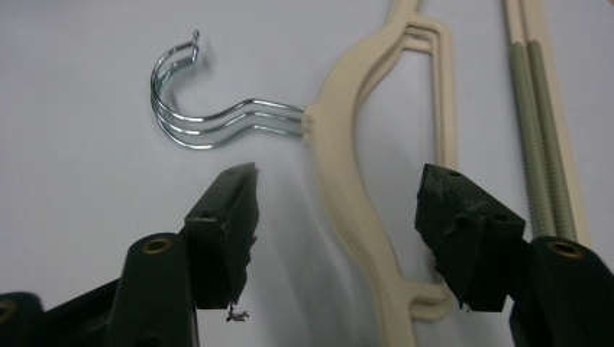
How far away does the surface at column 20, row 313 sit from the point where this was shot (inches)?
2.1 in
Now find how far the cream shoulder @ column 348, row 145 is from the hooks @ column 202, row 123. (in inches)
2.9 in
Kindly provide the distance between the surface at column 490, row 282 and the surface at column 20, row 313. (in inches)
3.7 in
